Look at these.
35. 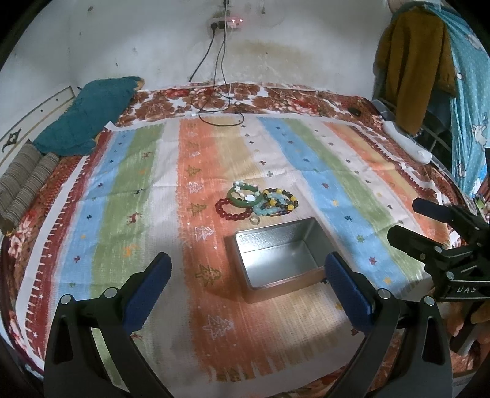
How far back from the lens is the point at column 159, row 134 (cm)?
Around 57.6 cm
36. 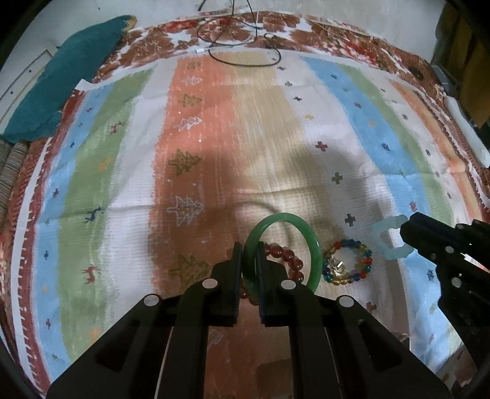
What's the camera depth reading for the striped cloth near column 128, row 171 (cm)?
Around 21.6 cm
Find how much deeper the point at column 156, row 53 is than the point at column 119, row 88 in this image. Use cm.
Around 6.8 cm
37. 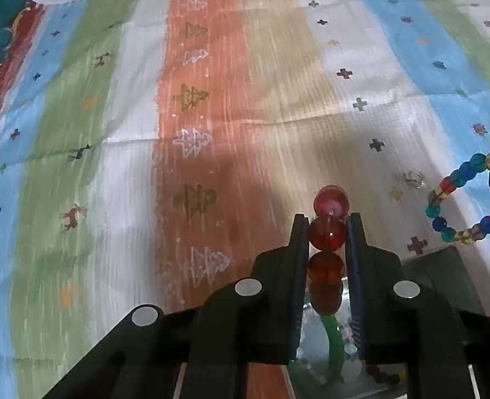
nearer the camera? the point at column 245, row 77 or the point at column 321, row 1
The point at column 245, row 77
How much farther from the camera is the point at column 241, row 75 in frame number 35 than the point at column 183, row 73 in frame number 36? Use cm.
59.8 cm
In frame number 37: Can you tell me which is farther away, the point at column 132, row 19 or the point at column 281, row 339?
The point at column 132, row 19
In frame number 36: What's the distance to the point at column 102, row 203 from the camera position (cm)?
Around 19.6 cm
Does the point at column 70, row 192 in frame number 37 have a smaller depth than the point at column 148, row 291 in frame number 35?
No
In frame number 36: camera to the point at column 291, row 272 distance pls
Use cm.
Around 18.1 cm
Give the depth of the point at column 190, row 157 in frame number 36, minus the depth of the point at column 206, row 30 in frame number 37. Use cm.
-20.5 cm
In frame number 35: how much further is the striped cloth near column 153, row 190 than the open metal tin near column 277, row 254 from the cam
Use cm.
Around 7.9 cm
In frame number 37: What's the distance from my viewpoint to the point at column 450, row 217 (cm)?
Around 28.0 cm
